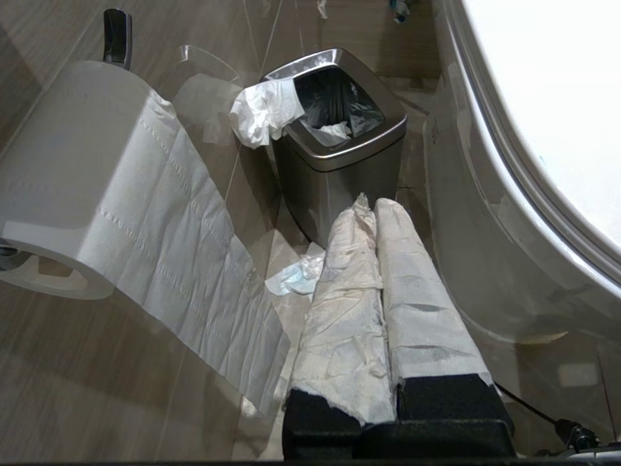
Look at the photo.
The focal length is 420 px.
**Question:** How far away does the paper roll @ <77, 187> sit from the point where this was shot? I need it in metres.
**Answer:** Approx. 0.183 metres

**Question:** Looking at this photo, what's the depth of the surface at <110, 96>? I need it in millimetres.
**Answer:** Approx. 206 millimetres

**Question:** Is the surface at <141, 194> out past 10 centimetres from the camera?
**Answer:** Yep

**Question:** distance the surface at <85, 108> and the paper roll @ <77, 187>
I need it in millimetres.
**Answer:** Approx. 42 millimetres

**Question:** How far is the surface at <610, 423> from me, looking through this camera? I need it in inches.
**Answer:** Approx. 25.0 inches

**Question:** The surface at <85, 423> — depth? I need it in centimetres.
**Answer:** Approx. 32.3 centimetres

